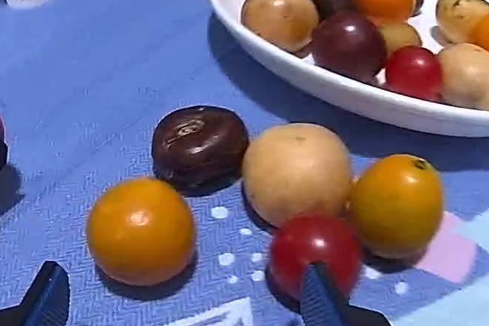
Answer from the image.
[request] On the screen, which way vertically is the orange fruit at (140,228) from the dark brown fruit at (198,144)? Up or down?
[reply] Down
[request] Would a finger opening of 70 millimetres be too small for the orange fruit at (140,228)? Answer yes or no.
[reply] No
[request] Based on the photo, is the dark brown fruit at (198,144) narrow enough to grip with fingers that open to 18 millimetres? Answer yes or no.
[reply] No
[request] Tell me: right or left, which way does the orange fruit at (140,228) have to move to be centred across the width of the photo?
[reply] Right
